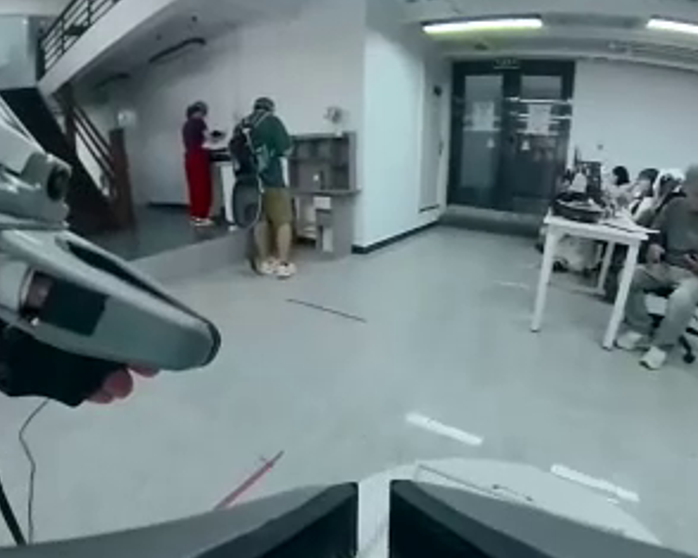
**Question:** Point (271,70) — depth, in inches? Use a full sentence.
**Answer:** The camera sees point (271,70) at a depth of 154 in.

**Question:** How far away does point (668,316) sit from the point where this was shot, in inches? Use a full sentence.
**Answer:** The range from the camera to point (668,316) is 66 in.

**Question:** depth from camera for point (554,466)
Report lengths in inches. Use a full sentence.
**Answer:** The camera sees point (554,466) at a depth of 46 in.

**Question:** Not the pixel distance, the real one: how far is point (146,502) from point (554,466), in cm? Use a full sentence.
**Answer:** Point (554,466) lies at a distance from point (146,502) of about 153 cm.

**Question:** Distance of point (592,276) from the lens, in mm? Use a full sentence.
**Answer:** The camera sees point (592,276) at a depth of 3198 mm.

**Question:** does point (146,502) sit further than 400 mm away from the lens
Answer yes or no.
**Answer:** yes

